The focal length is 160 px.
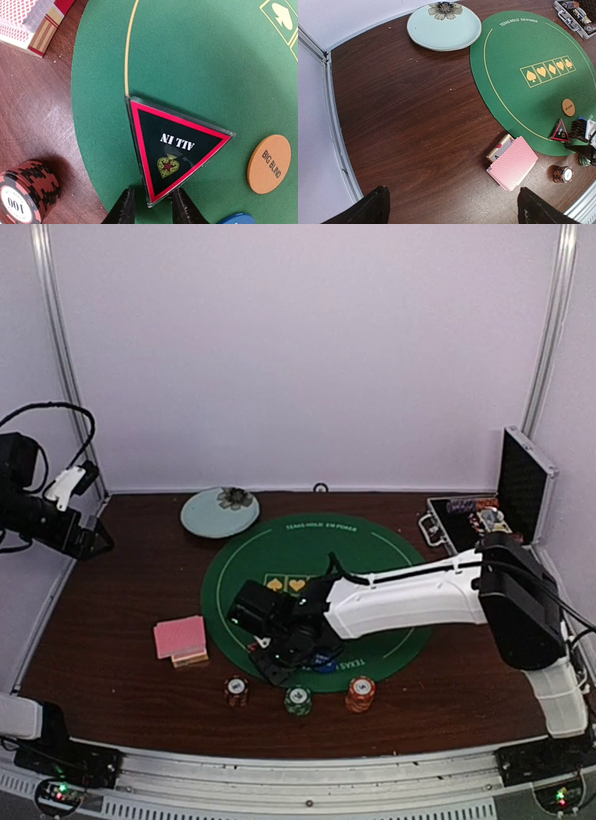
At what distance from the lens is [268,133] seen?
96 millimetres

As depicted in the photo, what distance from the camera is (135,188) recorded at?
0.093m

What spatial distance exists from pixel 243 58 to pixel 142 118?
0.269ft

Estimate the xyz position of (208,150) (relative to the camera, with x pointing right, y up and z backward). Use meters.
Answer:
(0.033, -0.023, -0.086)

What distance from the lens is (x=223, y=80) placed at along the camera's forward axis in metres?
0.094

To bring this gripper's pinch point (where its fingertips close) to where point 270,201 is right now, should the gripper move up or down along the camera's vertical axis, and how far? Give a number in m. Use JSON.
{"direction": "down", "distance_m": 0.027}

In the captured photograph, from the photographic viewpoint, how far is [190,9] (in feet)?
0.303

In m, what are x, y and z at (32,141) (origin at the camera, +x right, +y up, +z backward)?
(-0.087, -0.022, -0.092)

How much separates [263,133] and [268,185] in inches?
1.80

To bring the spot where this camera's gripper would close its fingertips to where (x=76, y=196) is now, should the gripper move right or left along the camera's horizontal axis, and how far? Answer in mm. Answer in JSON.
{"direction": "left", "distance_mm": 56}

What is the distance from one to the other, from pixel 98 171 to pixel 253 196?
122 millimetres

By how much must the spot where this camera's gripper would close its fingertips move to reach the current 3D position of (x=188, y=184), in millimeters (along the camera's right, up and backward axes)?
(23, 6, -2)

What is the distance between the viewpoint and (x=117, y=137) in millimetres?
92

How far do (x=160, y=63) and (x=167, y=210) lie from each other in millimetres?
97

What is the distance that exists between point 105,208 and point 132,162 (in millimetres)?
43

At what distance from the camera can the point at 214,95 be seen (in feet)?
0.308

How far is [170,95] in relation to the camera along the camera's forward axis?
0.304ft

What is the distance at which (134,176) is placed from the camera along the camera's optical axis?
0.093m

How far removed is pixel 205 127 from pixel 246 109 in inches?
1.52

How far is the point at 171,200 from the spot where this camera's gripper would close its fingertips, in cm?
1.3

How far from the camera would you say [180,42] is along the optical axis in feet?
0.303

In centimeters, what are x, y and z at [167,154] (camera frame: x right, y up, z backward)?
(0.9, -2.4, -8.5)
